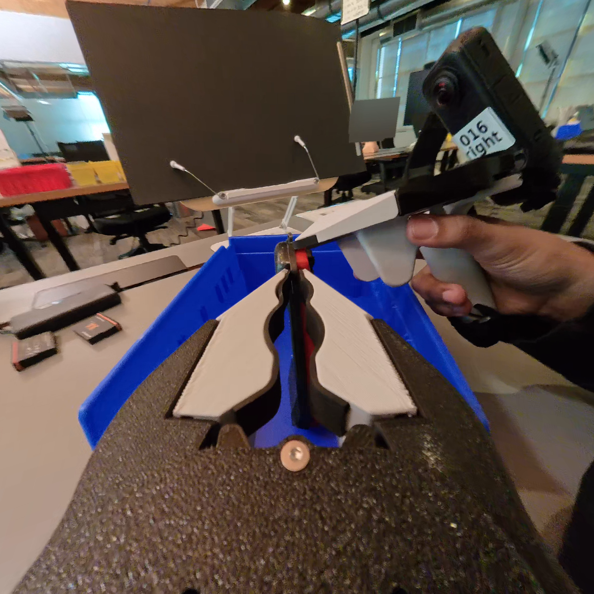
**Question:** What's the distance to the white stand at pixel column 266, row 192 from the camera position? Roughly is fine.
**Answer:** 462 mm

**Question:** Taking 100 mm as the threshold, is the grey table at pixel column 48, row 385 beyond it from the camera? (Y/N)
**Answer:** Y

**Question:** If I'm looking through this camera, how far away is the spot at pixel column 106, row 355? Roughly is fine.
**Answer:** 318 mm

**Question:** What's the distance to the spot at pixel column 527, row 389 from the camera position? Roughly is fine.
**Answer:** 243 mm

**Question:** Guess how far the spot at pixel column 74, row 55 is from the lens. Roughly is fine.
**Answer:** 4658 mm

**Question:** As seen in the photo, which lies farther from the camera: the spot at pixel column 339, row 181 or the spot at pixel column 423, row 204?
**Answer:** the spot at pixel column 339, row 181

